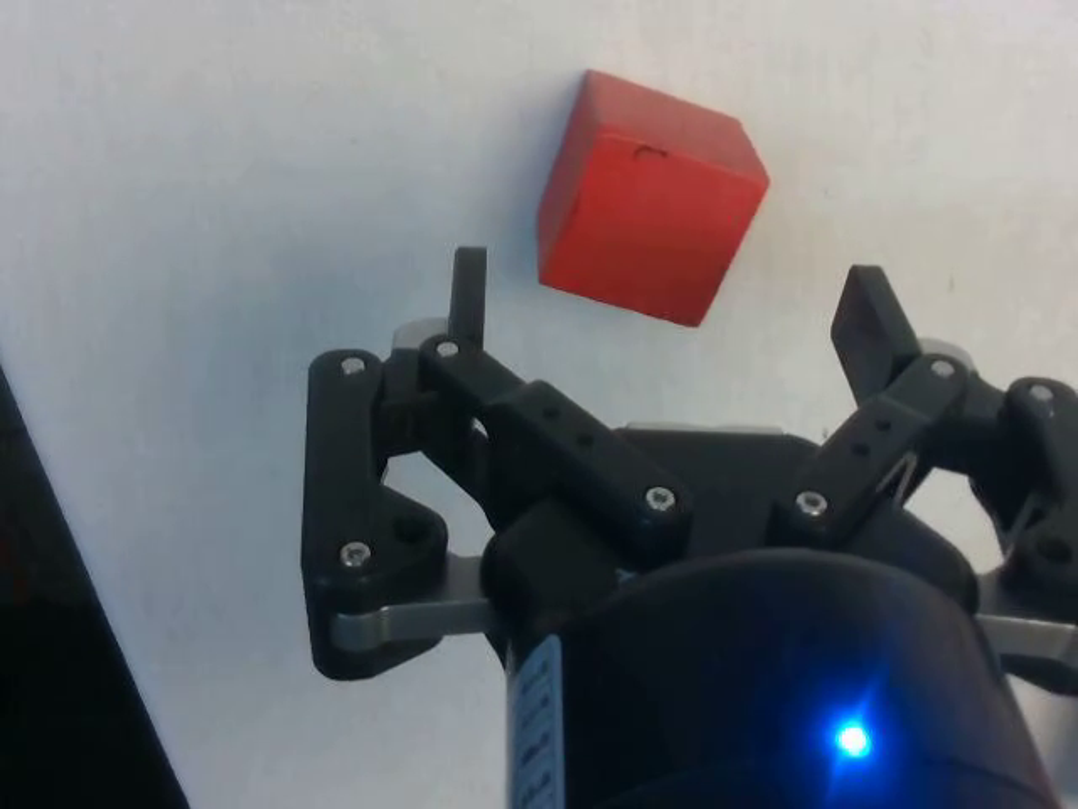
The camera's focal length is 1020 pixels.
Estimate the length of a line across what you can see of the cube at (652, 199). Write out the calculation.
Actual span ≈ 6.6 cm
Opposite edges: (615, 306), (686, 102)
Apparent span = √((686 − 615)² + (306 − 102)²) = 216 px
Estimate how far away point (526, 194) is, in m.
0.328
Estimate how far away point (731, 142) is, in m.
0.294
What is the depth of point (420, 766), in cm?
49.0
